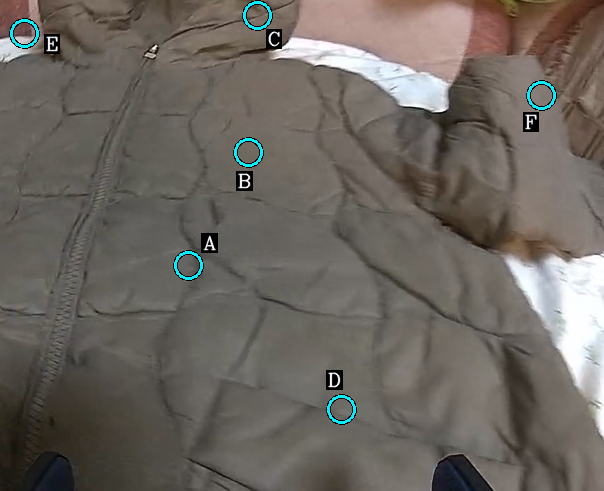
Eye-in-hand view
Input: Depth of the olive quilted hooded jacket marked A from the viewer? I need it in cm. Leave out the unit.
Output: 20.6
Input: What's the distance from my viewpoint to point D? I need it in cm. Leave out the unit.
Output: 16.3
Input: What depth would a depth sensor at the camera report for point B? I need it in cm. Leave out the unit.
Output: 30.1
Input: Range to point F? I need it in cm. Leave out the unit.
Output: 31.7
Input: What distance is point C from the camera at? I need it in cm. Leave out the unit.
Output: 40.2
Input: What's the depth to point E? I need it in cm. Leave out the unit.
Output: 45.4
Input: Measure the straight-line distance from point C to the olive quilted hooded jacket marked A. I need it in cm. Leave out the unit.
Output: 31.6
